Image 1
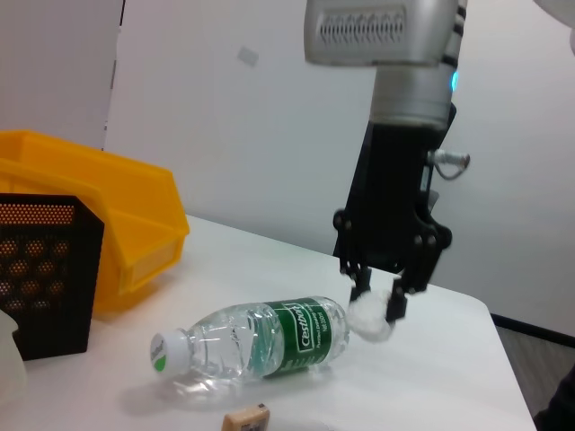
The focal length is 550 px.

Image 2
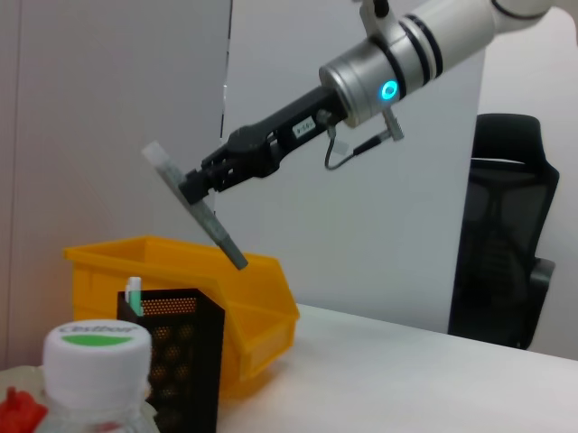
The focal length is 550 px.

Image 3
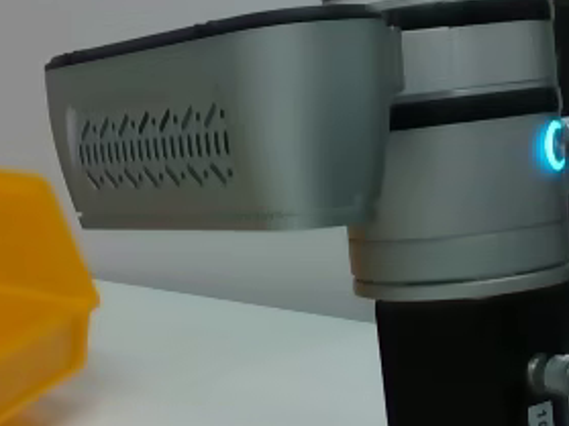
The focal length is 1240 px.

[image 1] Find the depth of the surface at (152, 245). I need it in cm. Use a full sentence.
The range from the camera to the surface at (152, 245) is 52.6cm.
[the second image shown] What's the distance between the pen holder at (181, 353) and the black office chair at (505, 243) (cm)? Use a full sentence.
The estimated distance from the black office chair at (505, 243) to the pen holder at (181, 353) is 197.0cm.
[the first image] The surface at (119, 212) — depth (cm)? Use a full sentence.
Along the camera's viewing axis, the surface at (119, 212) is 60.4cm out.
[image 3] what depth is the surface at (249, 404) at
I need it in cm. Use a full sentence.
The surface at (249, 404) lies at roughly 67.2cm from the camera.
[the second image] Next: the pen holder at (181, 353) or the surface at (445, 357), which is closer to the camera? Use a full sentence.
Depth-wise, of the pen holder at (181, 353) and the surface at (445, 357), the nearer is the pen holder at (181, 353).
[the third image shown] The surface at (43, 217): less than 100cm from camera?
yes
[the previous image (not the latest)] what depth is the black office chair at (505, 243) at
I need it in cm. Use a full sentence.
The estimated depth of the black office chair at (505, 243) from the camera is 215.7cm.
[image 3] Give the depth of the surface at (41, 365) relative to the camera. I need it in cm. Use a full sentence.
The camera is separated from the surface at (41, 365) by 57.9cm.
